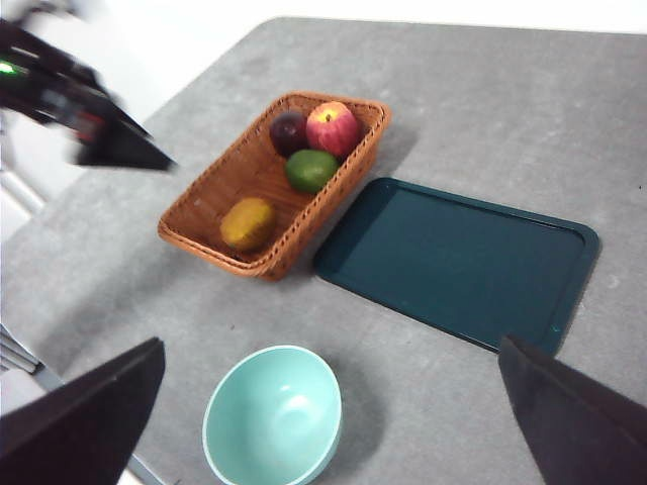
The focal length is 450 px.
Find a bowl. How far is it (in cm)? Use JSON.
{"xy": [272, 414], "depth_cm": 42.6}
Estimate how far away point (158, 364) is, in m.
0.12
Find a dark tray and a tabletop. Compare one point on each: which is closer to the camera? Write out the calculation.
Dark tray: at (461, 257), depth ≈ 48.0 cm
Tabletop: at (486, 91), depth ≈ 64.2 cm
Comparison: 48.0 < 64.2
Closer: dark tray
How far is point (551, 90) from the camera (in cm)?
60.6
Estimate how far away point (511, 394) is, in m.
0.12
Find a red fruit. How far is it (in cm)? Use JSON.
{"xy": [333, 126], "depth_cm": 56.5}
